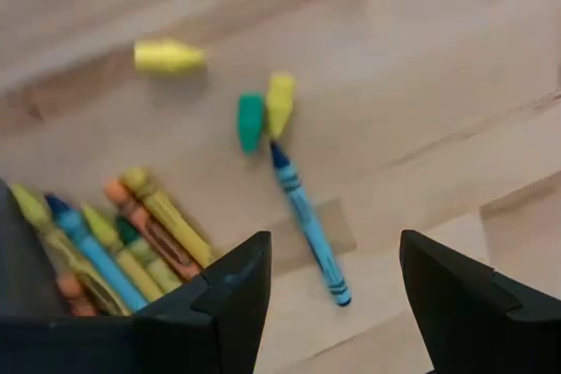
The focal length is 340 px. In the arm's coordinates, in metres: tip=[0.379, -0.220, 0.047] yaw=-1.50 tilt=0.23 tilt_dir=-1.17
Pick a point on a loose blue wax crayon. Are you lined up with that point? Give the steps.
Loose blue wax crayon: pixel (306, 222)
Going straight down, the gripper lands at: (306, 201)
Error right in the picture: about 0.000 m
Error up in the picture: about -0.010 m
Picture right, in the arm's axes = (cos(yaw), sin(yaw)) = (cos(-1.50), sin(-1.50)) = (0.071, -0.997)
Picture up, in the arm's axes = (-sin(yaw), cos(yaw)) = (0.997, 0.071)
Move = error right * picture right + error up * picture up = 0.000 * (0.071, -0.997) + (-0.010) * (0.997, 0.071) = (-0.010, -0.001) m
Target = tip + move = (0.379, -0.220) + (-0.010, -0.001) = (0.369, -0.221) m
Length of the move = sqrt((-0.010)^2 + (-0.001)^2) = 0.010 m
Lined up (within 0.02 m)? 0.010 < 0.02, so yes
